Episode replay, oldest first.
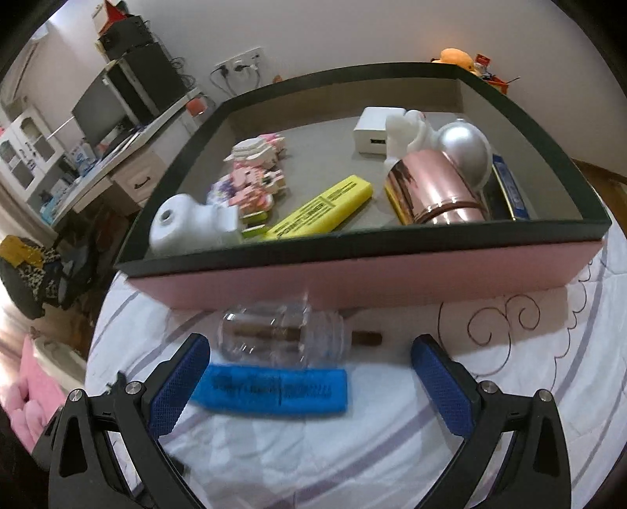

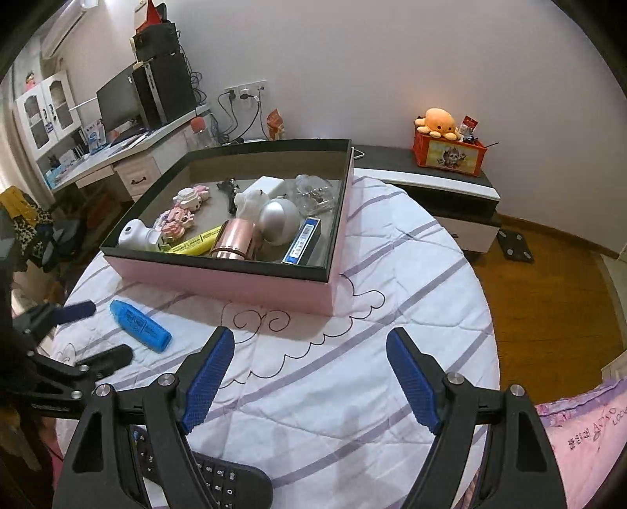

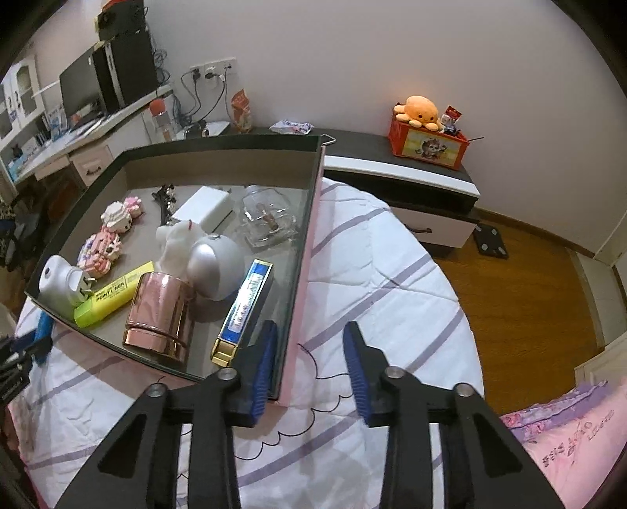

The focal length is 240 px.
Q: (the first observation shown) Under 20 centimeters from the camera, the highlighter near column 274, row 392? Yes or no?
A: yes
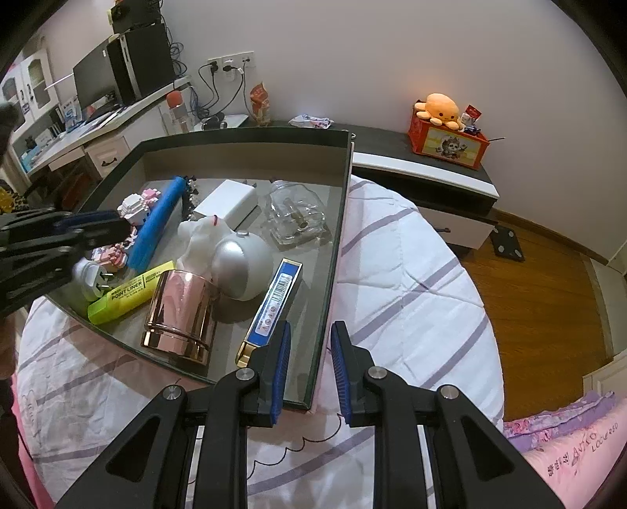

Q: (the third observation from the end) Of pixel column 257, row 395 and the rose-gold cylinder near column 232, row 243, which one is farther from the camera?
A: the rose-gold cylinder near column 232, row 243
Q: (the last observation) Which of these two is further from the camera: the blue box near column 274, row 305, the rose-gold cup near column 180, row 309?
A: the blue box
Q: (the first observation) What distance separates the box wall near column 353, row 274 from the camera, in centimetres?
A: 9.2 centimeters
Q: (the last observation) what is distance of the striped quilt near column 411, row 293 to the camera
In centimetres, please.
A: 17.3 centimeters
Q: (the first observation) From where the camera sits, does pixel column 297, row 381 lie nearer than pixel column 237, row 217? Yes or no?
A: yes
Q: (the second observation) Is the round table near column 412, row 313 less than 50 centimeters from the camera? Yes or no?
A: yes
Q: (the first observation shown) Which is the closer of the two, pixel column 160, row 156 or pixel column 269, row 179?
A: pixel column 269, row 179
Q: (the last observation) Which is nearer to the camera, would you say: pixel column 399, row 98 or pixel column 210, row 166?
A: pixel column 210, row 166
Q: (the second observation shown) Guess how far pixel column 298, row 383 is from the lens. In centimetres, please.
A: 16.3 centimeters
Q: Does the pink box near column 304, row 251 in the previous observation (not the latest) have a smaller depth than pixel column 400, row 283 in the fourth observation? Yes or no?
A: yes
